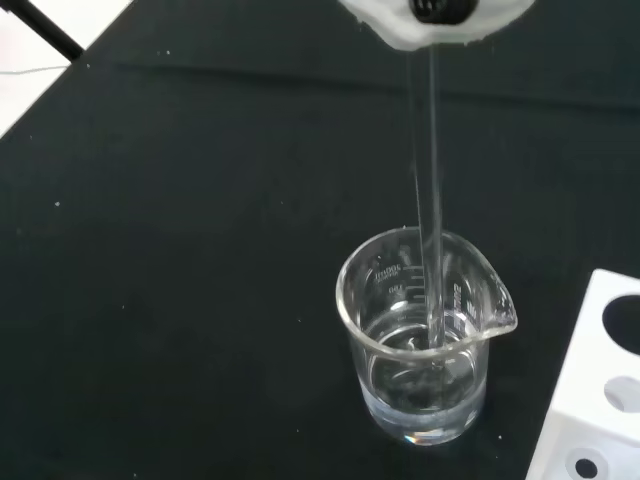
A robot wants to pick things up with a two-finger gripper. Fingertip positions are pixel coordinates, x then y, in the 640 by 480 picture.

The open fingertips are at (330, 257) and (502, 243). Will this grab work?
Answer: No

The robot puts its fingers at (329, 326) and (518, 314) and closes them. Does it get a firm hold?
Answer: Yes

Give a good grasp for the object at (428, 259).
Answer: [[327, 328], [526, 319]]

